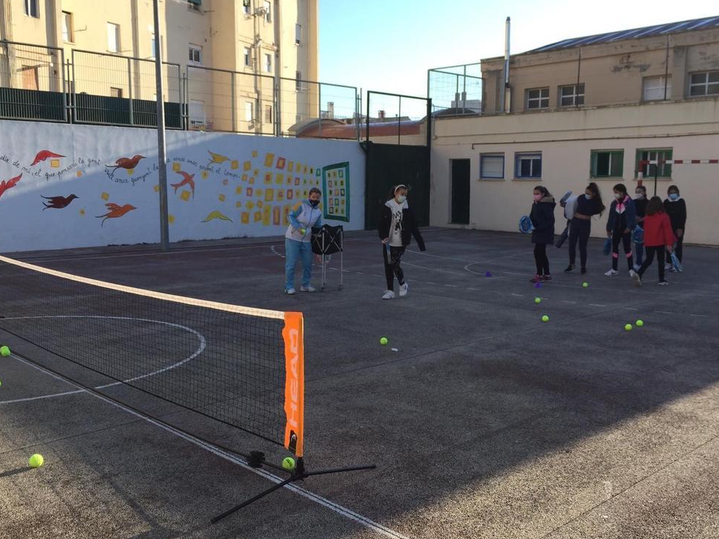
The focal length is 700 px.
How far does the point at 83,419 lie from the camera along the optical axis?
6332mm

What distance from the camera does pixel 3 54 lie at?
21.4 meters

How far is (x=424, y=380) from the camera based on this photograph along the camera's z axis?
24.7 ft

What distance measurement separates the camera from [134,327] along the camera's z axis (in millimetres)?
10242

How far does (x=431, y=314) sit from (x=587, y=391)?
4.31m

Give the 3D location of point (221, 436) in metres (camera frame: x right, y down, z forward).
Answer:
(-1.15, 1.40, 5.90)

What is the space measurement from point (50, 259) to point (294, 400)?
15.7 meters

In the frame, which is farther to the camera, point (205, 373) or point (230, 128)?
point (230, 128)

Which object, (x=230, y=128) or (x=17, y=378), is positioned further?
(x=230, y=128)

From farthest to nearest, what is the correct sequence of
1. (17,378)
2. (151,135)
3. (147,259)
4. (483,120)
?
(483,120) → (151,135) → (147,259) → (17,378)

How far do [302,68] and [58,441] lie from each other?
48.5 meters

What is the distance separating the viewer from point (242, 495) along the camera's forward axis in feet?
15.8

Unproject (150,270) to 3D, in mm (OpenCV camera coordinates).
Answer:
(-4931, 17, 16675)

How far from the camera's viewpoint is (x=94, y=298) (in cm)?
1290

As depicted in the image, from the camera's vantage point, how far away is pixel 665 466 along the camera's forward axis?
523cm

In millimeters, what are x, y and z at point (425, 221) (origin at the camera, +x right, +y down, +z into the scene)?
(2937, -2107, 30996)

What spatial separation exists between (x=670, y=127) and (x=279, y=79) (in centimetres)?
1383

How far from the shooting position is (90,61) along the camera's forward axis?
22.4 metres

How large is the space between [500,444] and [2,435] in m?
4.15

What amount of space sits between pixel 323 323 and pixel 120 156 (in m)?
14.1

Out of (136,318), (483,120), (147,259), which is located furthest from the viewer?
(483,120)

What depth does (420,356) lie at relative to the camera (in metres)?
8.60

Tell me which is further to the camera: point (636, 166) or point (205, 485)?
point (636, 166)
